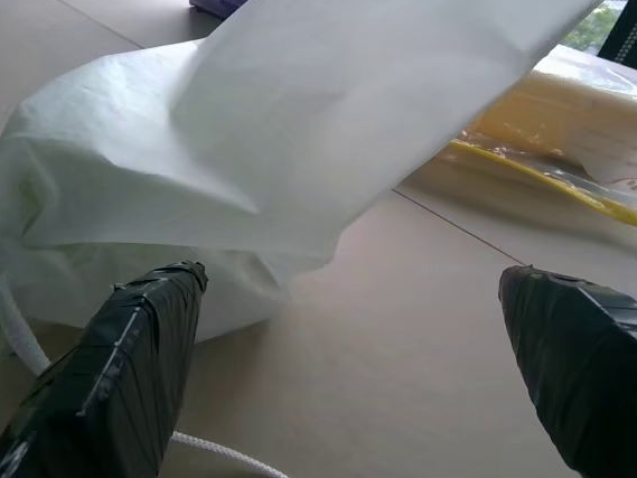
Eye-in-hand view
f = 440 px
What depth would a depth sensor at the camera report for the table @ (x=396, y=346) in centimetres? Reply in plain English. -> Somewhere near 17.8 cm.
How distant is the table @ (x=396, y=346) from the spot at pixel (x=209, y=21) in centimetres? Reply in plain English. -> Straight line: 37.0 cm.
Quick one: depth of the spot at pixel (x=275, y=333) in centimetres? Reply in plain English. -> 17.6 cm.
